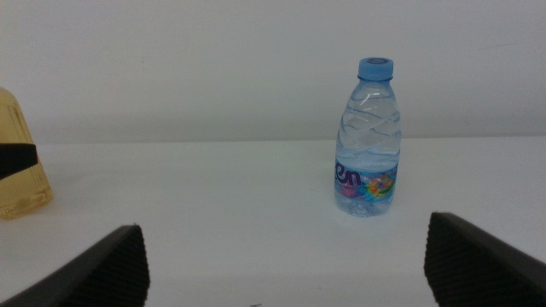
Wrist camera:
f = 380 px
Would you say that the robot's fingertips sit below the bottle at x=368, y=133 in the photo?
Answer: Yes.
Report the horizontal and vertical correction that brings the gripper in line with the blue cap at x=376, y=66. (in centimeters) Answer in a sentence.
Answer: Jog 8.9 centimetres right and 2.6 centimetres up.
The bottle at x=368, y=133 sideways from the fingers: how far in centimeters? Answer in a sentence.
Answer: My estimate is 8.7 centimetres right.
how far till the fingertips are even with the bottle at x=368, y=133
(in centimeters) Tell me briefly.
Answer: Around 25.7 centimetres forward.
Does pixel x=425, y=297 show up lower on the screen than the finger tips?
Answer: Yes.
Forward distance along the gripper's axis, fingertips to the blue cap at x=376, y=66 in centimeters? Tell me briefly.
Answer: 26.3 centimetres along the approach axis.
